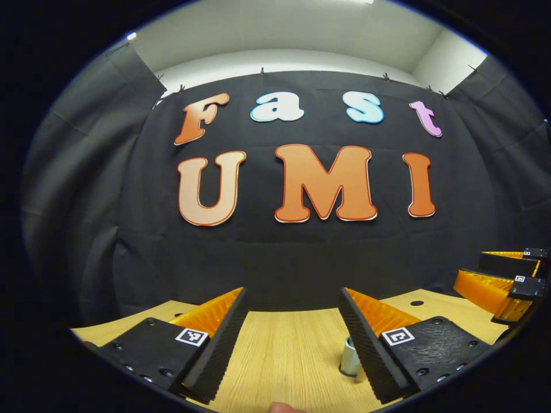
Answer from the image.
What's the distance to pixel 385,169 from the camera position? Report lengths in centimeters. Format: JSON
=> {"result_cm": 60.4}
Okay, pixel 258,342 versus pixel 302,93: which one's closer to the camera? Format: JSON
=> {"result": "pixel 258,342"}
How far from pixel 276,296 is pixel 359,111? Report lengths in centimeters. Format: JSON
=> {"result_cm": 91.2}
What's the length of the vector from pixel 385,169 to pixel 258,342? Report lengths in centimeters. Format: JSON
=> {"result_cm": 80.5}
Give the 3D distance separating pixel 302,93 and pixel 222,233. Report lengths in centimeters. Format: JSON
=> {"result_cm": 74.9}
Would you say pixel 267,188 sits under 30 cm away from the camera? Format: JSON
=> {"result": false}
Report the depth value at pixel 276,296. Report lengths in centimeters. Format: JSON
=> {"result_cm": 58.4}
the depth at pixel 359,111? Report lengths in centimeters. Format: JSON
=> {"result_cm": 63.9}
